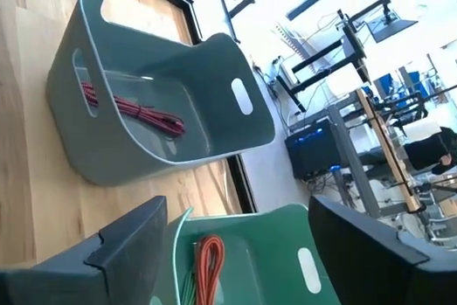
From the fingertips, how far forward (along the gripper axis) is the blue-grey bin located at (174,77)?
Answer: Around 38.0 cm forward.
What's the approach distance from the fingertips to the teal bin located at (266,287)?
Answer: About 23.5 cm along the axis.
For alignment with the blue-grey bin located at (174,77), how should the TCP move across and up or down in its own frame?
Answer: About 8.0 cm to the left and 1.6 cm up.
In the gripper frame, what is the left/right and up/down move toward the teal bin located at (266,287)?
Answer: Move 6.4 cm to the right and 27.8 cm down.
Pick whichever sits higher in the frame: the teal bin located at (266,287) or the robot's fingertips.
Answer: In the frame, the robot's fingertips appear higher than the teal bin located at (266,287).
